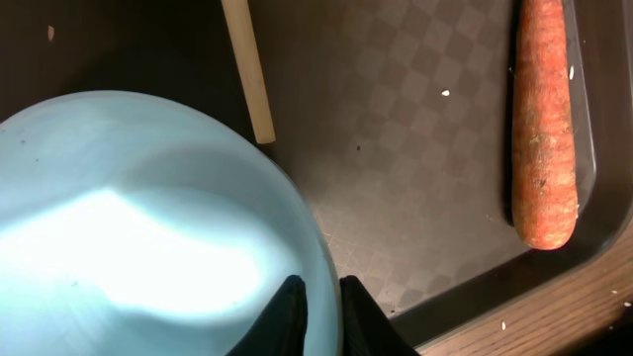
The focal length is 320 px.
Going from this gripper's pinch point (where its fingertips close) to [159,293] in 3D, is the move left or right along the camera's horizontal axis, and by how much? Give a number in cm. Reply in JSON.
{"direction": "left", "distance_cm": 6.5}

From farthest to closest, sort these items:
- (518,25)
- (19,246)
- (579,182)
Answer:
(579,182)
(518,25)
(19,246)

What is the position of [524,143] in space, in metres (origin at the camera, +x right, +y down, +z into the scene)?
(0.098, -0.017, 0.152)

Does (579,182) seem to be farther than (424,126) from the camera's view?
Yes

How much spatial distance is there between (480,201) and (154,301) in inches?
6.43

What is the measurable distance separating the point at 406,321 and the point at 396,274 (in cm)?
2.8

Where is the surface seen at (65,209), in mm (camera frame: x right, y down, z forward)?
(-93, 11, 117)

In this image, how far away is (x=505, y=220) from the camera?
17.6cm

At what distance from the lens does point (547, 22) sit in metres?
0.14

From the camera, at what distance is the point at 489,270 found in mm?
180

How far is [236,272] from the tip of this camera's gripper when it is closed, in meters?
0.05

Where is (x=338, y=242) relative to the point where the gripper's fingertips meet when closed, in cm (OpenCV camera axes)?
(1.1, -0.2, 6.4)

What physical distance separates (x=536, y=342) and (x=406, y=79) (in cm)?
18.8

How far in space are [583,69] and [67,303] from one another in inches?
10.21

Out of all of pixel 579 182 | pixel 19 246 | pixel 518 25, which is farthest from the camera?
pixel 579 182

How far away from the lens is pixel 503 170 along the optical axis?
0.17 meters

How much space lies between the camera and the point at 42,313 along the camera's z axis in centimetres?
11.6

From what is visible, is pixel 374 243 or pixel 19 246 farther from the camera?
pixel 374 243

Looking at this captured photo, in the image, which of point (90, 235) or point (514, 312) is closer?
point (90, 235)

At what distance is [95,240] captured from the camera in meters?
0.12

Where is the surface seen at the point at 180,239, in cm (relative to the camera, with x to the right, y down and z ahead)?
(-5.5, 2.5, 12.9)

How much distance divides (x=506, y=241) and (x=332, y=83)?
13.1 centimetres

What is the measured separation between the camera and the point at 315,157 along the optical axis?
14.8 cm

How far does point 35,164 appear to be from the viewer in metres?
0.10

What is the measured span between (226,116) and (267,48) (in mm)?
33

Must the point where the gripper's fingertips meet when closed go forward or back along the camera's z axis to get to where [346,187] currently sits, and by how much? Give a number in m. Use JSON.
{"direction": "forward", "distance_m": 0.059}

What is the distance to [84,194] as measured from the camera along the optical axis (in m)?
0.12
